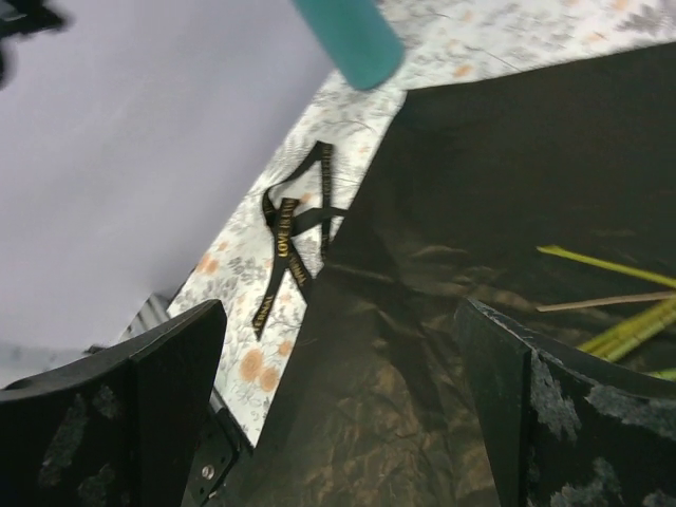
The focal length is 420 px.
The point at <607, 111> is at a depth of 37.0 cm.
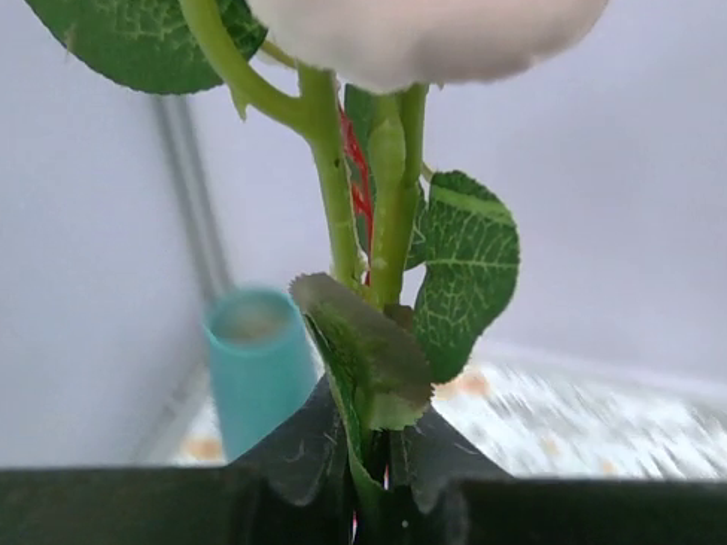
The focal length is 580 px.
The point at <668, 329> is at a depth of 59.3 cm.
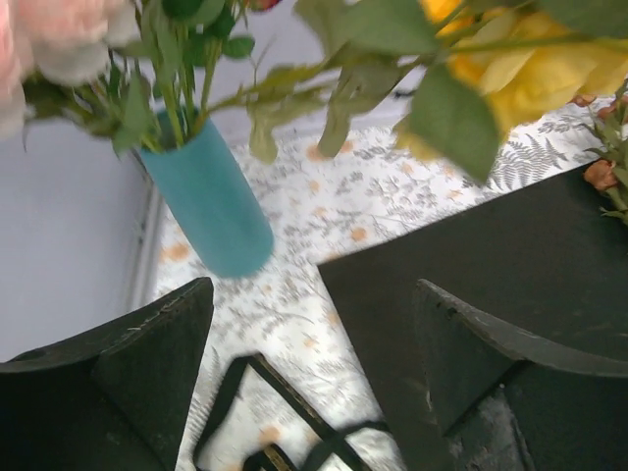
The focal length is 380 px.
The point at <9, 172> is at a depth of 37.9 cm.
